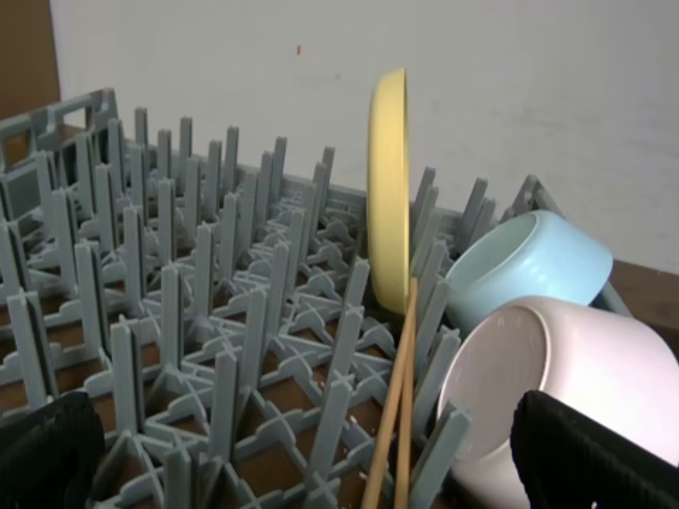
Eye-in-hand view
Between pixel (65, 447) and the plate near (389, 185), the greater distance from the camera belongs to the plate near (389, 185).
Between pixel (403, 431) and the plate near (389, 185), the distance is 5.6 inches.
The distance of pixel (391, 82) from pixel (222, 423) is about 9.4 inches.
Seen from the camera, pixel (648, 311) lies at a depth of 19.8 inches.
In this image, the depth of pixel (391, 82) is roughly 12.3 inches.
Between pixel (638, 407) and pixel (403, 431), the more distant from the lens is pixel (403, 431).
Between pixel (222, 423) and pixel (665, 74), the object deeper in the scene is pixel (665, 74).
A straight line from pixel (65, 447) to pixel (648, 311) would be 22.1 inches long.
